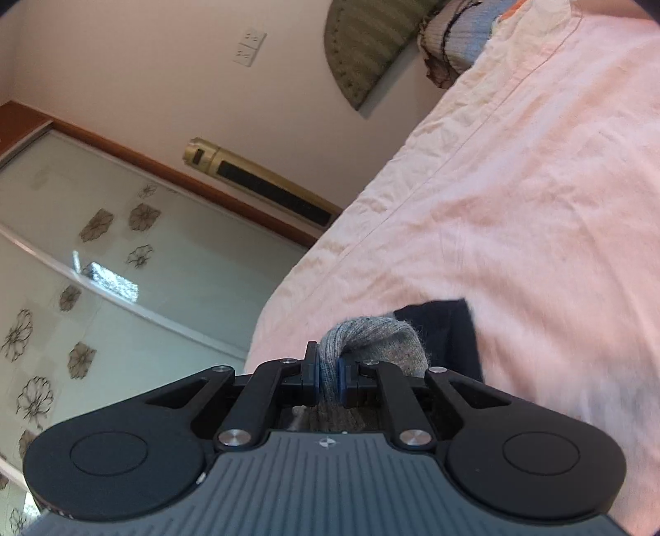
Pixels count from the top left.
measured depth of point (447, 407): 7.0 cm
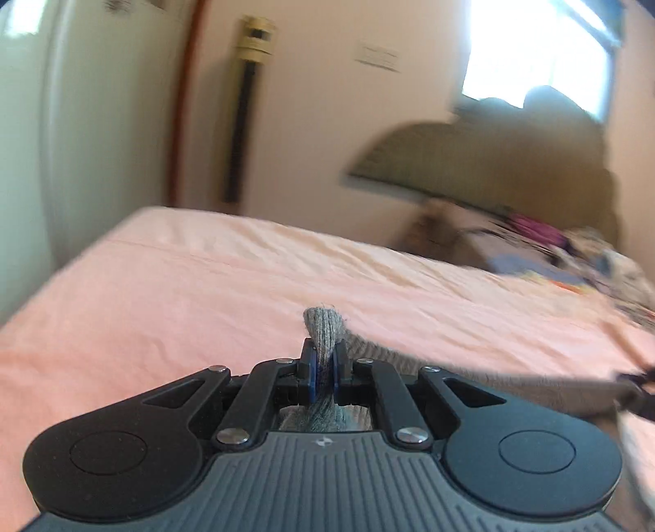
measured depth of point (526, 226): 120.2 cm
